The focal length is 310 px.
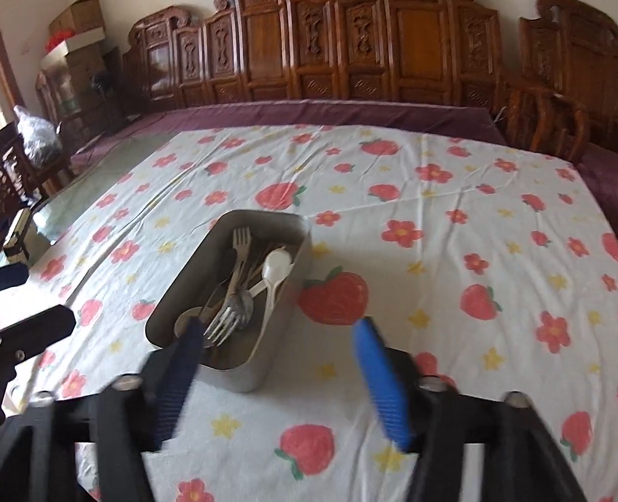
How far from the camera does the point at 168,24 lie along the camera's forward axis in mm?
1228

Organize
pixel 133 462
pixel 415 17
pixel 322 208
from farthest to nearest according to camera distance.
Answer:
pixel 415 17
pixel 322 208
pixel 133 462

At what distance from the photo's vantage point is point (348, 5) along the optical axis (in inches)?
38.53

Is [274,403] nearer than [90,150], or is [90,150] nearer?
[274,403]

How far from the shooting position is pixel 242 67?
127.6 cm

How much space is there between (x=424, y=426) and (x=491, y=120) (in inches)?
47.38

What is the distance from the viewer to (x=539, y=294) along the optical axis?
298 millimetres

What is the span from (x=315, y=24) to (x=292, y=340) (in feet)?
4.326

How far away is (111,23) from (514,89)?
228.8 cm

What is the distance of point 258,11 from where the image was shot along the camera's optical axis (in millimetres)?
1092

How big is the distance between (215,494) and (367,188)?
462 millimetres

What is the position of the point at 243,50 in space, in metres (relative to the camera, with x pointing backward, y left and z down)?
(-1.225, 0.292, -0.969)

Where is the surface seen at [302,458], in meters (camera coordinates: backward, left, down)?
(-0.217, 0.001, 0.175)

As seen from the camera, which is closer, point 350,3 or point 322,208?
point 322,208

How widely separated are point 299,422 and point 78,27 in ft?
7.680

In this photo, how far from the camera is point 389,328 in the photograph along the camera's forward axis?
30.2 cm

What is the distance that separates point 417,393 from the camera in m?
0.079

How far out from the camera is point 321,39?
1.097 m

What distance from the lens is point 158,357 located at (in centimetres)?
8.6

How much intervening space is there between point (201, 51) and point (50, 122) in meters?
1.068

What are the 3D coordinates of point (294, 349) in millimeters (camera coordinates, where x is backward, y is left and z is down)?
(-297, 13, 99)

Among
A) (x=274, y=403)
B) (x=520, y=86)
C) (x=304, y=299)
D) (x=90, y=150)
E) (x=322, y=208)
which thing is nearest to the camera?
(x=274, y=403)

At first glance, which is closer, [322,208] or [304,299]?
[304,299]
